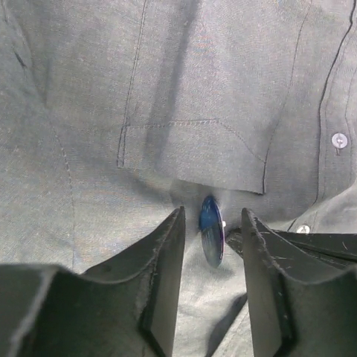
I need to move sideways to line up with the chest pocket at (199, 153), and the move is 0.7 cm left.
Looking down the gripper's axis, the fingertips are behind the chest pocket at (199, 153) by 3.3 cm.
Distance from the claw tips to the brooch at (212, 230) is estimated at 2.5 cm.
